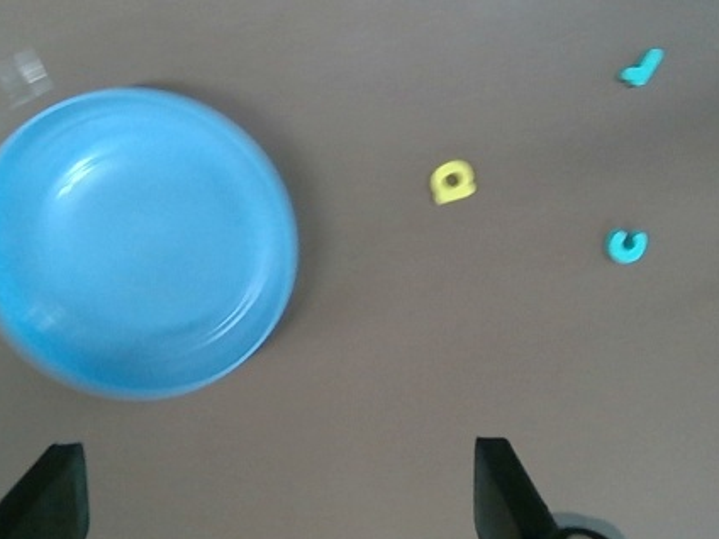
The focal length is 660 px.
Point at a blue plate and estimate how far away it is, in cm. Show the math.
Location: (134, 234)
Edges: (132, 88), (132, 397)
Span in the image = 397 - 88 = 309 px
Real span ~ 19.8 cm
Depth = focal length * real span / span in the image = 660 * 19.8 / 309 = 42.3 cm
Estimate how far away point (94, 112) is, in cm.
39.6
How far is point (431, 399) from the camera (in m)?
0.466
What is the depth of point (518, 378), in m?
0.466
